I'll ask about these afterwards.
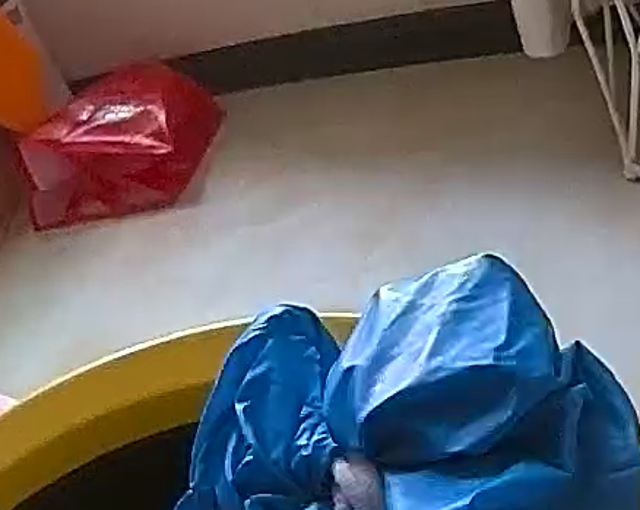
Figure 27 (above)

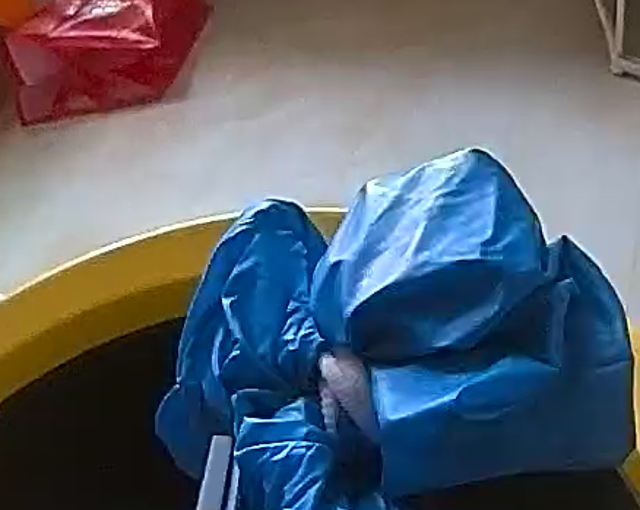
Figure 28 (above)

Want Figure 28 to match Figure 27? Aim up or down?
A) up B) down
A
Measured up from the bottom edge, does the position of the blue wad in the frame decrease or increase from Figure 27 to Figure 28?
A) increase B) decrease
A
